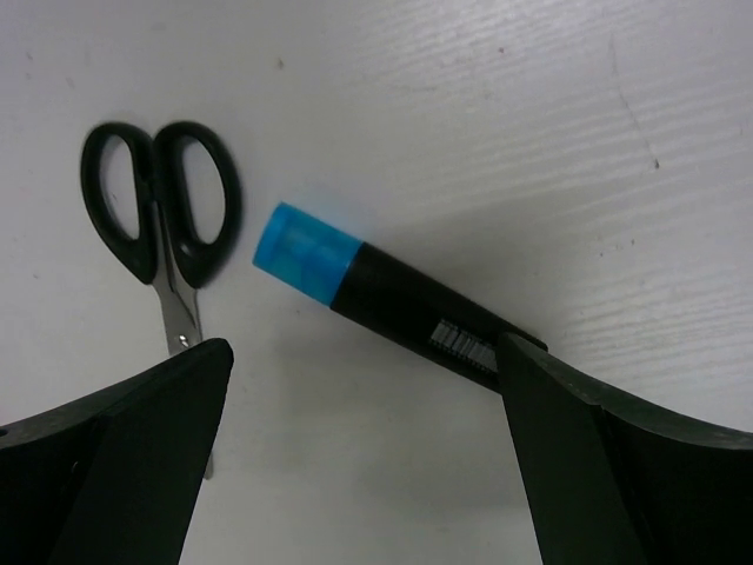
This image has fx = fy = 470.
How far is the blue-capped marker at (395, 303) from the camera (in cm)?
16.1
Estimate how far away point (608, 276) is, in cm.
15.4
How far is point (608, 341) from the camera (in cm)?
16.0
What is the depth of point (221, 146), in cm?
16.5
